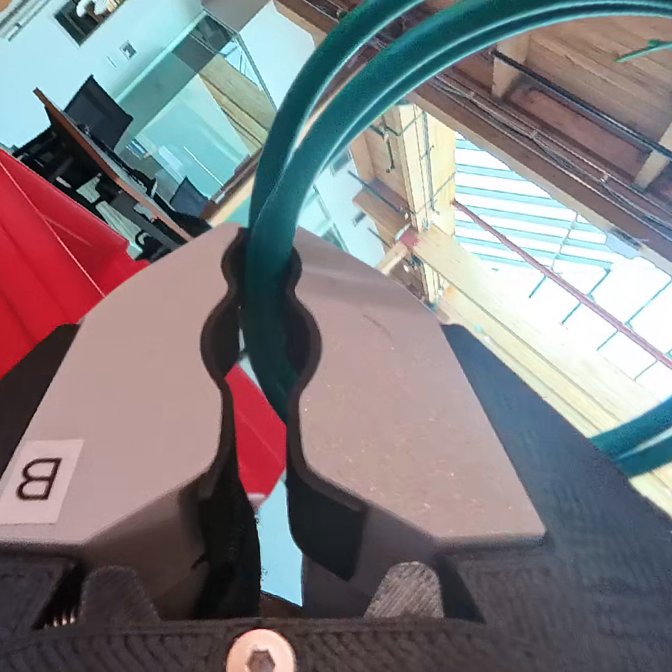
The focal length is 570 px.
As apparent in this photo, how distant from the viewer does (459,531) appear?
0.069m

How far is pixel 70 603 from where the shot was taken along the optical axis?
0.061 metres

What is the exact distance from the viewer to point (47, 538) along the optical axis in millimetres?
63

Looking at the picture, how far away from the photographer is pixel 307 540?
7.9cm

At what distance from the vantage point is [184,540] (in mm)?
71

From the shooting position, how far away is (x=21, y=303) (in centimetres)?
33.1

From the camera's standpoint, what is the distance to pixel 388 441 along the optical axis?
0.256 feet

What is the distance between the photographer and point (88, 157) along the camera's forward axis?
245.7cm

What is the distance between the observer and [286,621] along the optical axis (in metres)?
0.056
